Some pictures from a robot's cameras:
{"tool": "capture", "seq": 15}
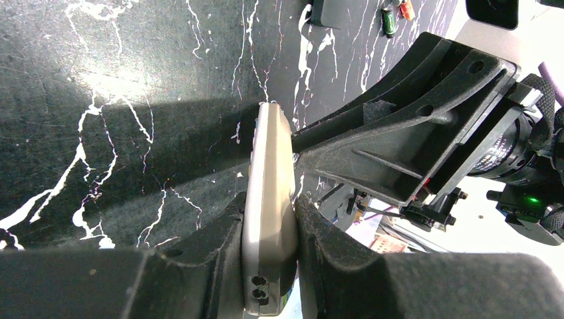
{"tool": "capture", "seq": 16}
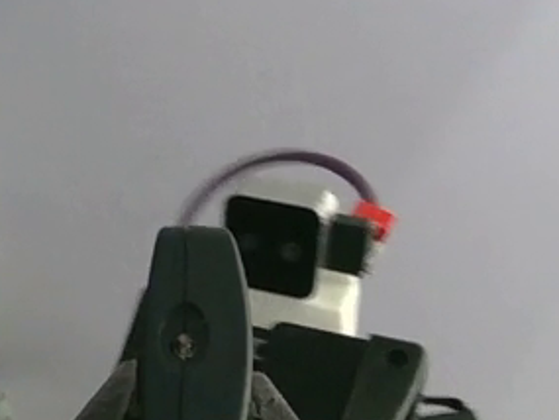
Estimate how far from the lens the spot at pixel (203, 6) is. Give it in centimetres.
74
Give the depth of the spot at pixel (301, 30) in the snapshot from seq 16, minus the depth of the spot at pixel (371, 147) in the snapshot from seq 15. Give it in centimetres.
57
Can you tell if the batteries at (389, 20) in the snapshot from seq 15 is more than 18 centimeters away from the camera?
yes
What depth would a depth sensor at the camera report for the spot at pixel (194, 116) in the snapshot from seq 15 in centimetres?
16
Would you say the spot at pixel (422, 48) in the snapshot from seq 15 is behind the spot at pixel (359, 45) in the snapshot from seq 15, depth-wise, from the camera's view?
no
